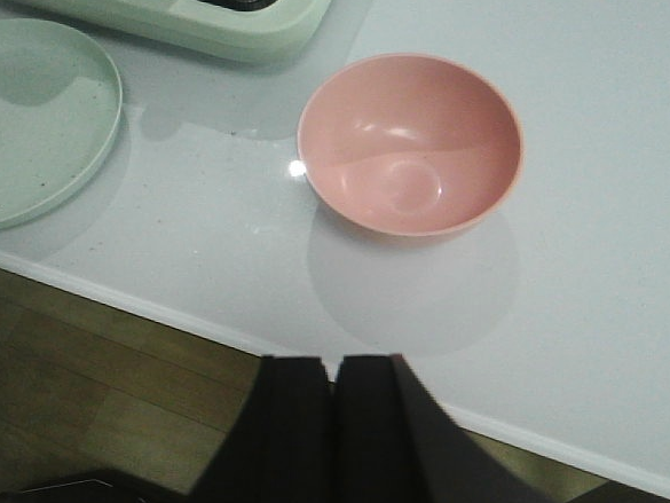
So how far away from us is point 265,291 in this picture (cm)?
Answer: 35.7 cm
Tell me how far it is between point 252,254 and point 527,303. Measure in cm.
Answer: 17.7 cm
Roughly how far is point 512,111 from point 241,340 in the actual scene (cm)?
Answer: 21.8 cm
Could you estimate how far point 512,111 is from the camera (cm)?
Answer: 35.1 cm
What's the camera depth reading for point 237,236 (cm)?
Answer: 37.4 cm
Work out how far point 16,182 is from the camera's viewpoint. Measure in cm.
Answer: 38.2 cm
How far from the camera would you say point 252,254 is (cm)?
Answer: 36.8 cm
